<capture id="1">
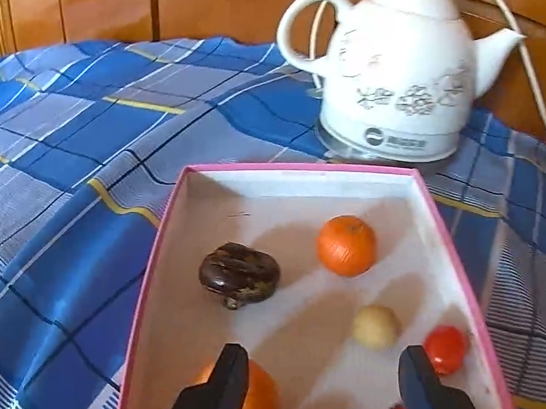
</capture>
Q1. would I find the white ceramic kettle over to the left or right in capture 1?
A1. Right

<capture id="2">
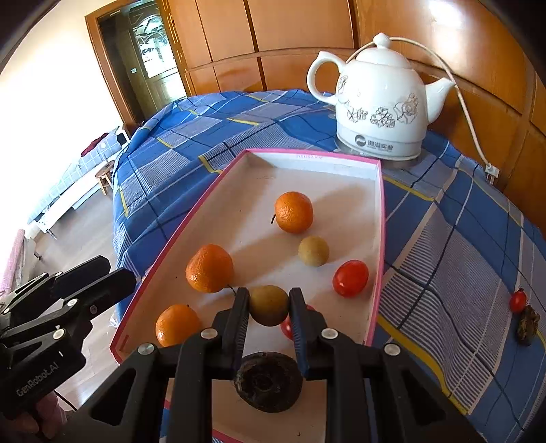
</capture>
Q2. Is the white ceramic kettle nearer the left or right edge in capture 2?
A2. Right

